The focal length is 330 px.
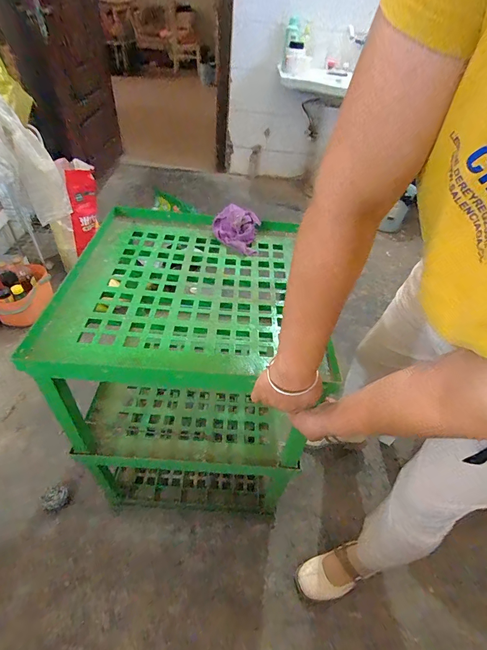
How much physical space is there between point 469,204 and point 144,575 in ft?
3.53

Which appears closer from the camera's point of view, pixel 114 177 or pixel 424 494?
pixel 424 494

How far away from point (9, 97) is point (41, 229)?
610mm

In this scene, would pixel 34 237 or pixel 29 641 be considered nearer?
pixel 29 641

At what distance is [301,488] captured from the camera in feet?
3.43

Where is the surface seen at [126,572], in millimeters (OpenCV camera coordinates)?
(-314, 663, 889)

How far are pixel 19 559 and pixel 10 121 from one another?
149.0 cm

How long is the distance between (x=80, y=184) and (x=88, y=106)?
2.863 ft

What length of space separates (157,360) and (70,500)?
2.502 ft

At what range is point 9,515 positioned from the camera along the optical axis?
950mm

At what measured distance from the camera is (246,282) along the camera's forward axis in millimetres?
707

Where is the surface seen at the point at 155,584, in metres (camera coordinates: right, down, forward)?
(-0.230, 0.677, 0.865)

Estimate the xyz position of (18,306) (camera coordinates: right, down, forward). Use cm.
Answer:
(-90.9, -7.5, 133.6)

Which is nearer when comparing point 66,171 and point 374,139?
point 374,139

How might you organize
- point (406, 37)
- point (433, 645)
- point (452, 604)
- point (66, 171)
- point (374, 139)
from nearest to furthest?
1. point (406, 37)
2. point (374, 139)
3. point (433, 645)
4. point (452, 604)
5. point (66, 171)

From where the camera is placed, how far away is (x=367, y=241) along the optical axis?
0.32 meters

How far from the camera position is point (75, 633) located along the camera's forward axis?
808 mm

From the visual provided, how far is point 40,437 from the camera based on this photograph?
1.11 m

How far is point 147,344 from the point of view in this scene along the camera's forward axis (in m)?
0.56

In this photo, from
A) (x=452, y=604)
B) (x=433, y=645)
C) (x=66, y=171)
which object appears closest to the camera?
(x=433, y=645)

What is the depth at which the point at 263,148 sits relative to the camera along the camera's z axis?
93.76 inches

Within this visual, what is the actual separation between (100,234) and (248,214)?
0.35 m

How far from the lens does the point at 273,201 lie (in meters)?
2.22
